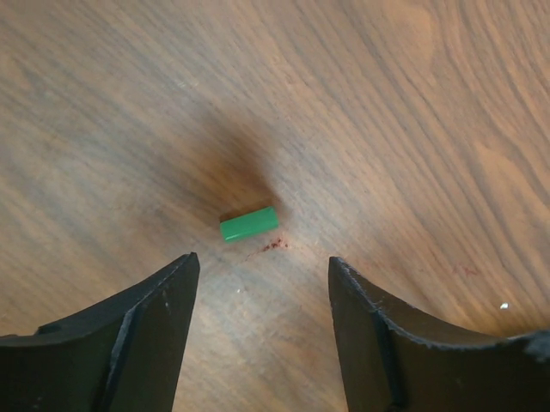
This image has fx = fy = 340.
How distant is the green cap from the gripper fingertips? 37 mm.
